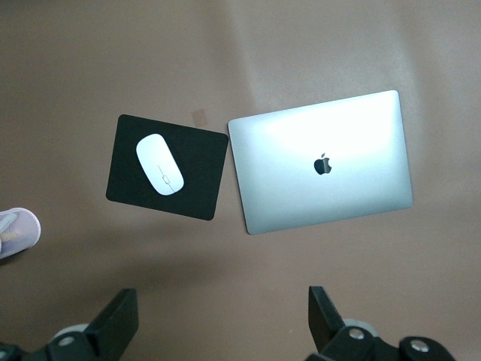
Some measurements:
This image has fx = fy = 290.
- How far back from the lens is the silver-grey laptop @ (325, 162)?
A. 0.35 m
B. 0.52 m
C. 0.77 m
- B.
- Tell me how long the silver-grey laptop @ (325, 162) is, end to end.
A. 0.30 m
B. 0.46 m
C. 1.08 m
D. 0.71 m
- A.
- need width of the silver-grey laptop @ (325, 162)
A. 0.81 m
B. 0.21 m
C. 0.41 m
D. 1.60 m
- B.
